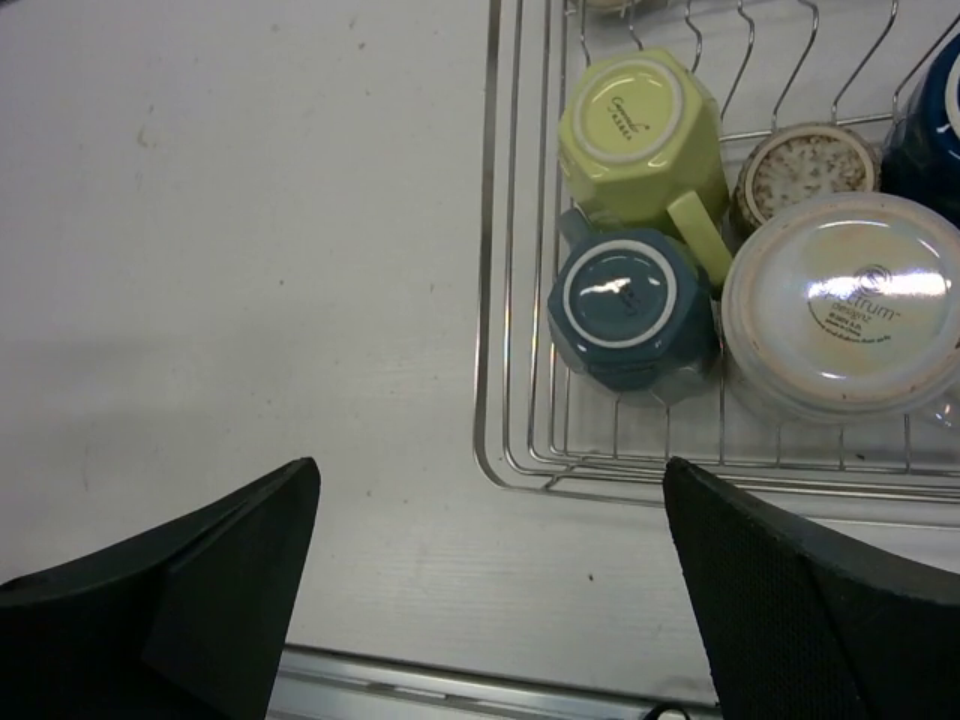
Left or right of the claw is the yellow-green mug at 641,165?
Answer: right
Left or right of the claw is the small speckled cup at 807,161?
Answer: right
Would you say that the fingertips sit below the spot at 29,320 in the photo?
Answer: yes
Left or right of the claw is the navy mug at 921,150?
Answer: right
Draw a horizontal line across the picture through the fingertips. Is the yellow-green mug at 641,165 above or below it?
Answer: above
